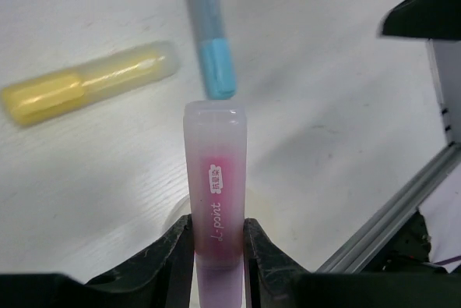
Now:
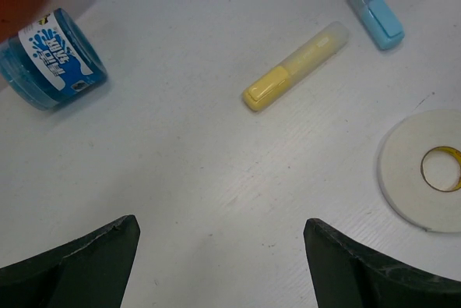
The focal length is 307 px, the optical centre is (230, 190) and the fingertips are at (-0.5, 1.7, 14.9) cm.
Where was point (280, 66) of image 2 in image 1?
[75, 71]
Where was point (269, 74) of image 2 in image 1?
[54, 78]
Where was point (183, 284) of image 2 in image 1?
out of view
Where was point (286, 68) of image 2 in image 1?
[83, 78]
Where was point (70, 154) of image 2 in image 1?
out of view
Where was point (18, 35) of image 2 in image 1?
out of view
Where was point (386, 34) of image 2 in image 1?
[218, 88]
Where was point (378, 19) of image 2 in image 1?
[216, 66]
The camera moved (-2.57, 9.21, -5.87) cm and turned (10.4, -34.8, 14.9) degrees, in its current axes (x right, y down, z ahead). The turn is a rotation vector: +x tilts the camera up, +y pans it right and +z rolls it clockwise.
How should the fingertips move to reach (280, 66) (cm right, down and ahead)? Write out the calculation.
Same point in image 1: (75, 71)
Lens distortion: small
With the camera's turn undone = (75, 71) rotated by (-10.4, 34.8, -14.9) degrees = (259, 156)
Shift in y = 156 - 66 = 90 px
Pixels from centre = 156 - 190 = -34 px
Depth = (focal length × move down - pixels from centre × move ahead) / shift = (307 × 9.21 - (-34) × (-5.87)) / 90 = (2827.47 - 199.58) / 90 = 2627.89 / 90 = 29.2 cm
Right of the camera = (x - centre x) × depth / focal length = (280 - 230) × 29.2 / 307 = 4.8 cm
Down from the camera = (y - centre y) × depth / focal length = (66 - 190) × 29.2 / 307 = -11.8 cm
Offset = (right, down, depth) - fingertips = (4.8, -11.8, 29.2) - (-0.5, 1.7, 14.9) = (5.3, -13.5, 14.3) cm
Between the fingers? no
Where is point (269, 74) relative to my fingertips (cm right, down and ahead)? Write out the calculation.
Same point in image 1: (54, 78)
Lens distortion: small
With the camera's turn undone = (54, 78) rotated by (-10.4, 34.8, -14.9) degrees = (246, 168)
Shift in y = 168 - 74 = 94 px
Pixels from centre = 168 - 190 = -22 px
Depth = (focal length × move down - pixels from centre × move ahead) / shift = (307 × 9.21 - (-22) × (-5.87)) / 94 = (2827.47 - 129.14) / 94 = 2698.33 / 94 = 28.7 cm
Right of the camera = (x - centre x) × depth / focal length = (269 - 230) × 28.7 / 307 = 3.6 cm
Down from the camera = (y - centre y) × depth / focal length = (74 - 190) × 28.7 / 307 = -10.8 cm
Offset = (right, down, depth) - fingertips = (3.6, -10.8, 28.7) - (-0.5, 1.7, 14.9) = (4.1, -12.5, 13.8) cm
Between the fingers? no
